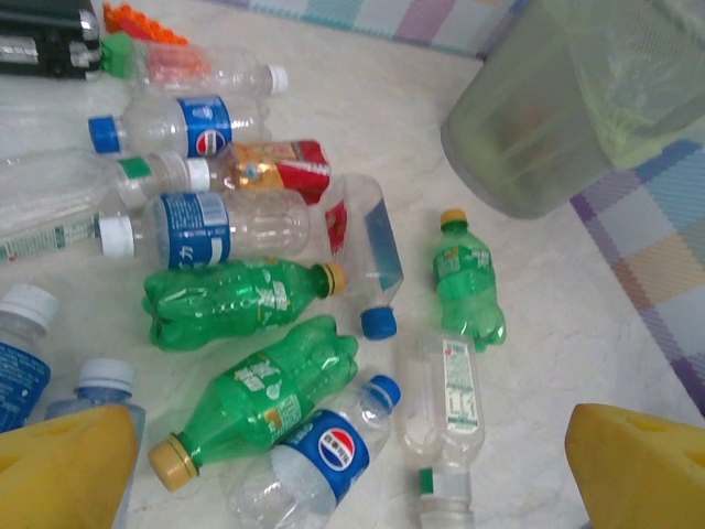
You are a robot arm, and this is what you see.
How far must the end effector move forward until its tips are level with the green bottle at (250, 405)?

The green bottle at (250, 405) lies ahead of the gripper tips, along the gripper axis, by 0.143 meters.

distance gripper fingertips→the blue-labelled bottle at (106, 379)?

The separation between the fingertips and the blue-labelled bottle at (106, 379) measures 0.230 meters.

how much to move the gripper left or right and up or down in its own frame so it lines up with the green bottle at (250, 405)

In the gripper frame, pointing the fingers straight at the green bottle at (250, 405) calls for a shift of 0.062 meters left and 0.130 meters down.

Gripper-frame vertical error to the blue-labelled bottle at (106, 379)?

For the arm to point straight at the blue-labelled bottle at (106, 379), its up/down shift in the gripper's frame is 0.107 meters down.

